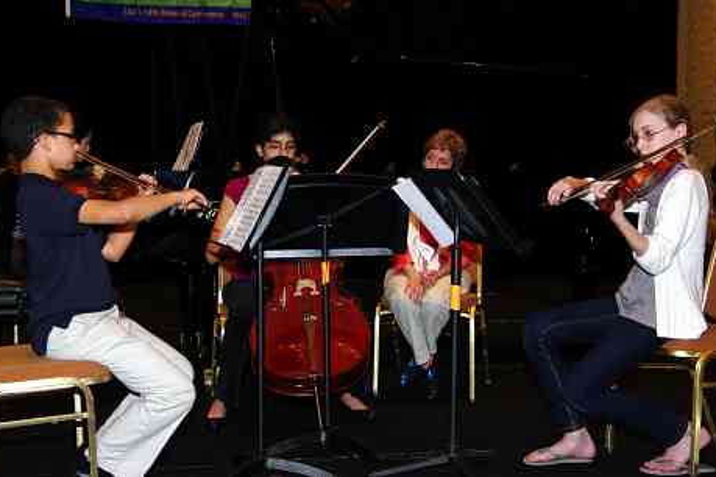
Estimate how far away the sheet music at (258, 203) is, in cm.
314.3
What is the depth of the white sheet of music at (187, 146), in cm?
418.8
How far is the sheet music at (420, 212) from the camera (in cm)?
339.3
